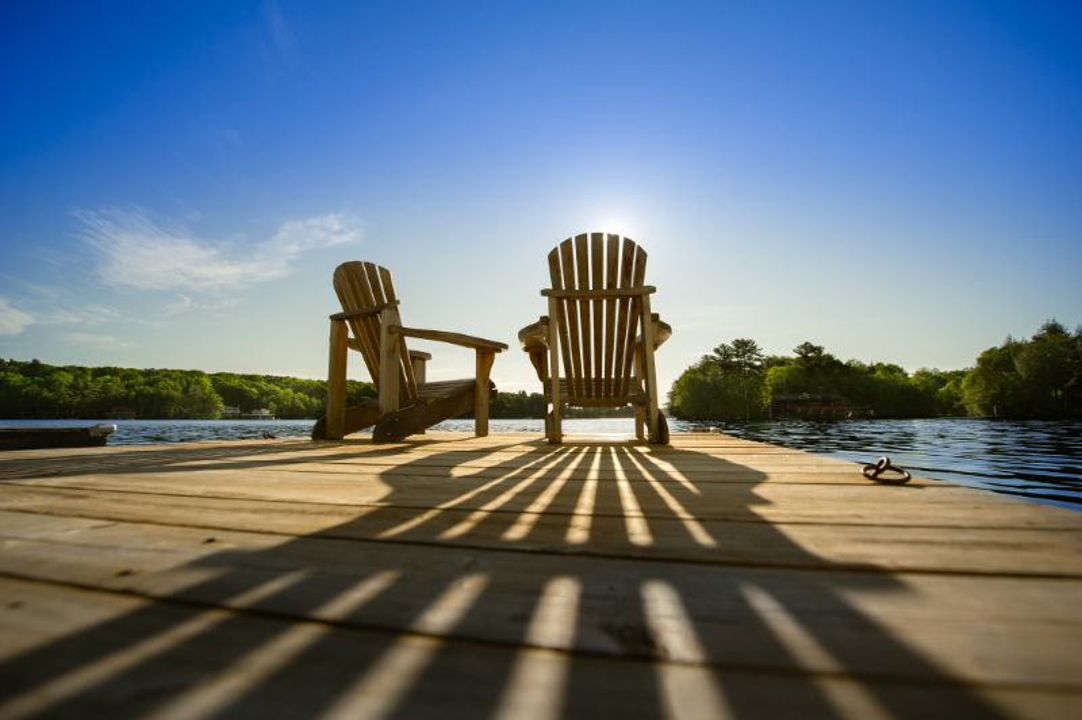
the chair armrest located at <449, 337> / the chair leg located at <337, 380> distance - 2 ft
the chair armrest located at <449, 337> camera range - 8 ft
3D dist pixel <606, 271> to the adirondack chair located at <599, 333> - 1 ft
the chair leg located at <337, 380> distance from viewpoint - 8 ft
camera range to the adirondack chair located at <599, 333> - 8 ft
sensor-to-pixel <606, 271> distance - 8 ft
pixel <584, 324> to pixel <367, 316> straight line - 3 ft
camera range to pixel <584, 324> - 8 ft
